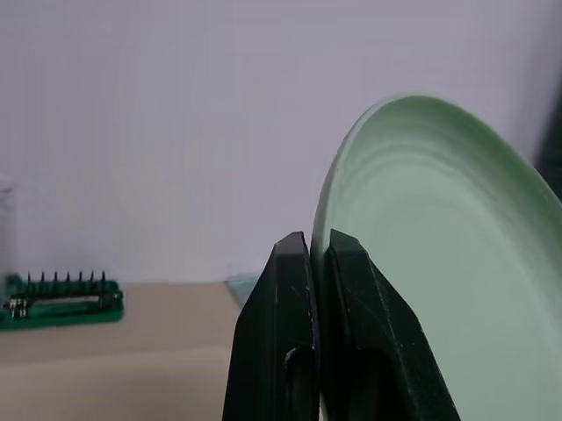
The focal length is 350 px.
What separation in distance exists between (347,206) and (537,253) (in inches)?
5.56

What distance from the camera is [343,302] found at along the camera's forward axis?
67 millimetres

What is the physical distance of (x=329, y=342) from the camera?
0.07m

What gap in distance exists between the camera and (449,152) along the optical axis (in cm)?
17.5

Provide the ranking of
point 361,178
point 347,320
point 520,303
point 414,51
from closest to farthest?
point 347,320 → point 361,178 → point 520,303 → point 414,51

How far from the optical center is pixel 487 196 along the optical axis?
18.8cm

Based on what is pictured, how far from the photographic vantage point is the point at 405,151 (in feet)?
0.52

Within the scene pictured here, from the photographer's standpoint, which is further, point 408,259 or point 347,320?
point 408,259

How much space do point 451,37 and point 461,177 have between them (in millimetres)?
753

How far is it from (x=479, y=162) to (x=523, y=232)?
4.9cm

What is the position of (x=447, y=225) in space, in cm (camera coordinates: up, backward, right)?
(-0.6, -16.7, 8.0)

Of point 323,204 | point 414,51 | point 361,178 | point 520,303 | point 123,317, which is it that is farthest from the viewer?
point 414,51

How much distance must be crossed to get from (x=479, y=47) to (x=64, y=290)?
968 millimetres

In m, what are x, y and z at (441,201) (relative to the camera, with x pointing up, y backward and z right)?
(0.006, -0.169, 0.078)

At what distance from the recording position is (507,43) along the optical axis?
0.83 metres

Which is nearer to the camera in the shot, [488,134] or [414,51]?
[488,134]

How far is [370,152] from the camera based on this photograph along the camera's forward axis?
0.14m

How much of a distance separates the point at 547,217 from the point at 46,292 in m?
0.58

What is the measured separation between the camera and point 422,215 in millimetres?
157

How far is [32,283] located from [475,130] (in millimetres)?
594

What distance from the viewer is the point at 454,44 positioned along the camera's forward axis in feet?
2.54

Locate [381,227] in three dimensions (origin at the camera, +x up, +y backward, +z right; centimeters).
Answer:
(-0.6, -13.7, 4.0)
